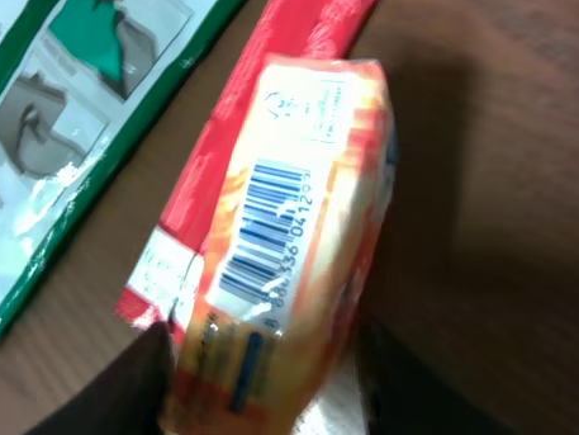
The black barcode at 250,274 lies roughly 32 mm from the fingertips.
